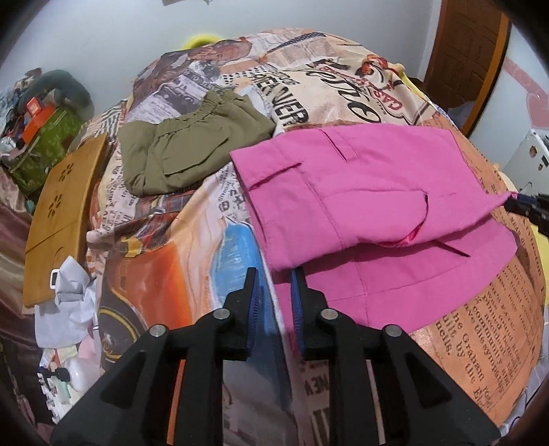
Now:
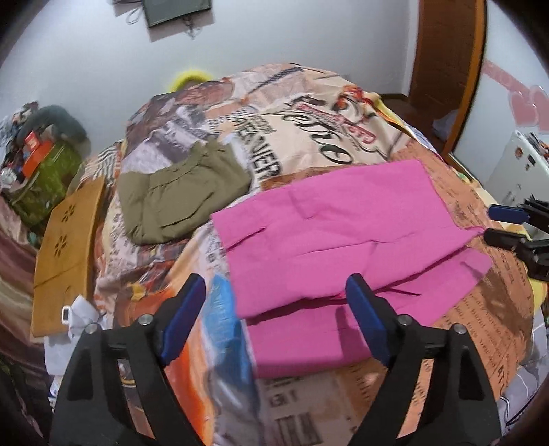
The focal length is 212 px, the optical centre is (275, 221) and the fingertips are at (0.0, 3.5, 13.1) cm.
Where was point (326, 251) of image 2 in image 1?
[376, 193]
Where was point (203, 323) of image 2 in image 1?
[212, 281]
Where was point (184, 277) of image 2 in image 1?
[189, 231]
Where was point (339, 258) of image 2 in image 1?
[391, 203]
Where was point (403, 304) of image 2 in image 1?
[456, 264]
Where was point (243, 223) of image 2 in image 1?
[272, 160]
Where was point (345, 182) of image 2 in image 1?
[381, 134]
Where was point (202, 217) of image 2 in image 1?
[214, 165]
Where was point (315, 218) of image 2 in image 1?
[356, 161]
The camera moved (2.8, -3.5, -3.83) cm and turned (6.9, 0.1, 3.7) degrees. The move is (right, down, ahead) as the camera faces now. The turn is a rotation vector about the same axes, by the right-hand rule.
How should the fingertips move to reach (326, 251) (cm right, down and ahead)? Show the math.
Same point in image 1: (376, 193)
Lens distortion: too large to triangulate
Estimated depth: about 19.4 cm
Right of the camera: about 4.8 cm
Down from the camera: about 2.9 cm
From the fingertips = (right, down, depth) - fingertips = (4.8, 2.9, 19.4) - (0.0, 3.5, 13.1) = (4.8, -0.6, 6.3) cm
If I closed now, would that point be between the fingertips? no
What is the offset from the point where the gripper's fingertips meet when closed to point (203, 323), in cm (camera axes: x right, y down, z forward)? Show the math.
Same point in image 1: (212, 281)
Lens distortion: too large to triangulate
Estimated depth: about 19.5 cm
Right of the camera: about -7.6 cm
Down from the camera: about 10.7 cm
From the fingertips = (right, down, depth) - fingertips = (-7.6, 10.7, 19.5) - (0.0, 3.5, 13.1) = (-7.6, 7.2, 6.4) cm
If I closed now, would that point be between the fingertips? no
